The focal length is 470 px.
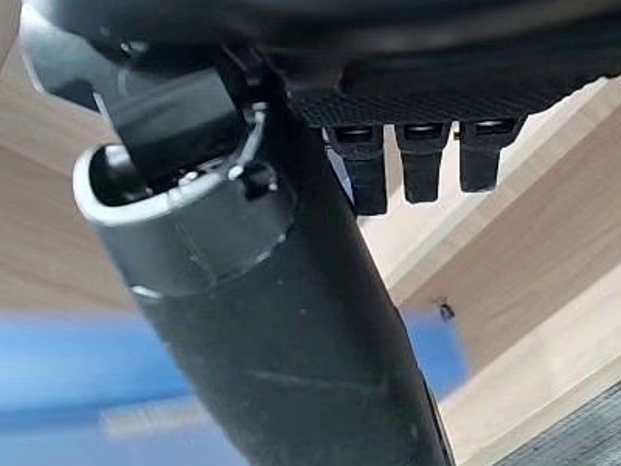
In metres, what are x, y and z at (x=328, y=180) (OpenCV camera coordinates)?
(0.003, -0.008, 0.069)

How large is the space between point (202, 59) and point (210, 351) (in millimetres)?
38

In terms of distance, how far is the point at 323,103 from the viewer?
0.07 meters

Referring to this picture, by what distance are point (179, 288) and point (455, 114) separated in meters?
0.05

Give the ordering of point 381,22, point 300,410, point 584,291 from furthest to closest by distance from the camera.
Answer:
point 584,291 > point 300,410 > point 381,22

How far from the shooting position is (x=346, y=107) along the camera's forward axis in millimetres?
69

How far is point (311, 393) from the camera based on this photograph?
0.232ft

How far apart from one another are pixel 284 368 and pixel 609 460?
2.242 feet

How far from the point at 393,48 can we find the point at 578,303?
26.10 inches

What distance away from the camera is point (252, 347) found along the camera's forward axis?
0.07 meters

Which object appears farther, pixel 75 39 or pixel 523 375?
pixel 523 375

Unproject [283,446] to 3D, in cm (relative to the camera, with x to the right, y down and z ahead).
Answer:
(-0.4, 3.4, 7.5)

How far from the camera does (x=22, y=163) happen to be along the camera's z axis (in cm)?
63.5

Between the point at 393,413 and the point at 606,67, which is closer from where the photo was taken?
the point at 606,67

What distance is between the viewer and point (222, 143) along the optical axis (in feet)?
0.20

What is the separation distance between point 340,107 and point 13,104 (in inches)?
25.72

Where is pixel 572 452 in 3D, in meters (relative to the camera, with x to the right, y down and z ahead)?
(0.356, 0.300, 0.602)

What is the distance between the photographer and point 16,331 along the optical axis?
0.16 meters

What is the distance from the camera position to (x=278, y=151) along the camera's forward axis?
0.202ft

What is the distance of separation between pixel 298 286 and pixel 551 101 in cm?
4.5

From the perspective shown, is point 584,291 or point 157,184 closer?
point 157,184

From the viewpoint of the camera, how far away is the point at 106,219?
5.8 cm

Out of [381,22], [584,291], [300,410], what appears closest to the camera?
[381,22]
